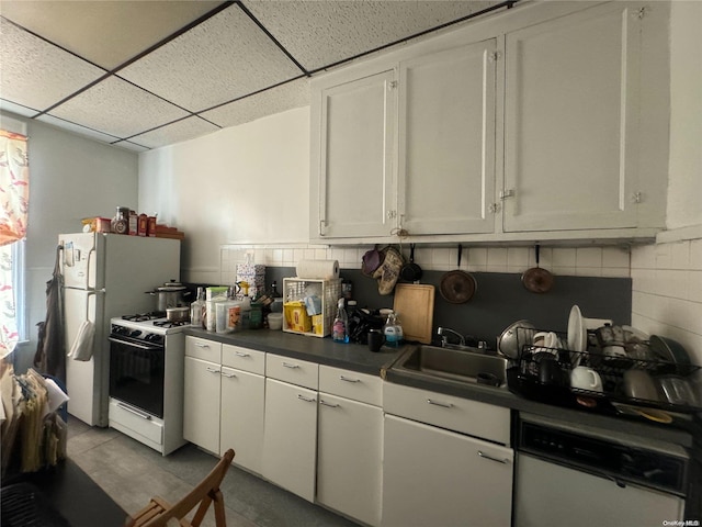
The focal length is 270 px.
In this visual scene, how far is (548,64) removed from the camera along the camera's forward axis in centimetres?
120

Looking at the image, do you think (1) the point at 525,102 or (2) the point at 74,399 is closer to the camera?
(1) the point at 525,102

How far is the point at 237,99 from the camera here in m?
2.04

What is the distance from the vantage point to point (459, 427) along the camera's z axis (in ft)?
3.61

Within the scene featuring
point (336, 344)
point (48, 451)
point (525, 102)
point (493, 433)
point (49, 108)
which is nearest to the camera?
point (48, 451)

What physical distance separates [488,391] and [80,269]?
2946 millimetres

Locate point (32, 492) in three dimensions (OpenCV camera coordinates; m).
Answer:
(-0.78, 0.56, 0.67)

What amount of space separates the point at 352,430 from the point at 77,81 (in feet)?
9.22

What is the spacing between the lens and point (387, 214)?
5.05 ft

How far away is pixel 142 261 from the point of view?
7.72 feet

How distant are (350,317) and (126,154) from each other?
10.5 ft

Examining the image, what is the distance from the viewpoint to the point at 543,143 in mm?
1209

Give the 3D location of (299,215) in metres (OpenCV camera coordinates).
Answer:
(-0.40, -0.38, 2.17)

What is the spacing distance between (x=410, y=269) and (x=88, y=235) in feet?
8.11

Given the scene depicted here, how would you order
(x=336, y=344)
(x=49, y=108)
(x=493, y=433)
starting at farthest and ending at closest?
1. (x=49, y=108)
2. (x=336, y=344)
3. (x=493, y=433)

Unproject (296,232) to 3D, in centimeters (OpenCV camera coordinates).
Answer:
(-43, -25, 218)

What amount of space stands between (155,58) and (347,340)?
2.03m

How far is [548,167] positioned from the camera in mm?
1201

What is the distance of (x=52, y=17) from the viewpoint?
133 cm

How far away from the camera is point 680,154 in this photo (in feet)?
3.25

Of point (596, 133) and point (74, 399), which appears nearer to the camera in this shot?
point (596, 133)

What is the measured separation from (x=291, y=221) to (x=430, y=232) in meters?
1.20
